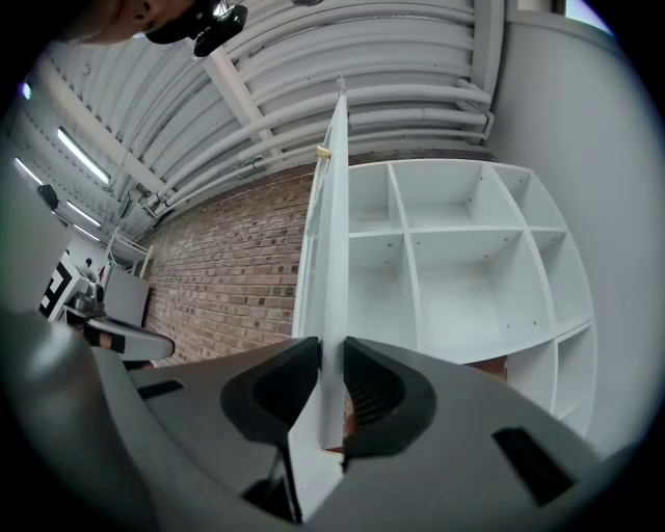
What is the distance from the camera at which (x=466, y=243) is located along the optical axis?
0.40 metres

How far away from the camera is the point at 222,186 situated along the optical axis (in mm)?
1385

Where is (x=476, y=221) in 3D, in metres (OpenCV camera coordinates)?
(0.629, -0.182, 0.539)

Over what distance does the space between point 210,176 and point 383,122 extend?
1.53 m

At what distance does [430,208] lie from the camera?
0.65 metres

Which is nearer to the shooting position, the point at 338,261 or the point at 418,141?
the point at 338,261

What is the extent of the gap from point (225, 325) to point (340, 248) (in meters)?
0.95

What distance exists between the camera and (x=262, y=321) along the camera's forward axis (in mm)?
717

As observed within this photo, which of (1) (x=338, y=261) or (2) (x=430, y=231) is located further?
(2) (x=430, y=231)

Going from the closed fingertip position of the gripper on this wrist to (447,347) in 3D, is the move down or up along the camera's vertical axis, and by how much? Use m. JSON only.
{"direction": "down", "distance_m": 0.244}

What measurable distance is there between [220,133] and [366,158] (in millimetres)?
1455

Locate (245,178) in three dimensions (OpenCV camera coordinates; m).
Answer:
(-0.868, -0.842, 1.327)

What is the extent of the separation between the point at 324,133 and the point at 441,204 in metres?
0.91

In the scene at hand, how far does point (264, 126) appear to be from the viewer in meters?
0.82

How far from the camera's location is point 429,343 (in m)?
0.47

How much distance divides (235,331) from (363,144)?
1.49 meters

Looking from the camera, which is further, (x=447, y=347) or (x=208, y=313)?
(x=208, y=313)

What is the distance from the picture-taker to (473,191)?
51.9 centimetres

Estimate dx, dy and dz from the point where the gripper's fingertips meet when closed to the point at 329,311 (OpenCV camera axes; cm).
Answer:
(0.4, -1.6, 1.2)

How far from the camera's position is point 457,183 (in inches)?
20.38

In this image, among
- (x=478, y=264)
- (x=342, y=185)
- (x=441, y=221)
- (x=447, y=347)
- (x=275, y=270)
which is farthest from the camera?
(x=275, y=270)

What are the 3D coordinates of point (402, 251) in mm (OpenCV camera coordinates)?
(187, -30, 404)

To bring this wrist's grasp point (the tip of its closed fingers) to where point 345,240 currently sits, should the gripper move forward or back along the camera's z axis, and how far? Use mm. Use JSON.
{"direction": "forward", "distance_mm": 29}

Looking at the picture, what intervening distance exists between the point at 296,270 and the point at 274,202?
600 mm

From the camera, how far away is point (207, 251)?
105.4cm

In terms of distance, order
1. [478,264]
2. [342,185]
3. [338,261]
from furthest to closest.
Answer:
[478,264] > [342,185] > [338,261]

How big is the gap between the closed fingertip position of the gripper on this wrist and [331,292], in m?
0.03
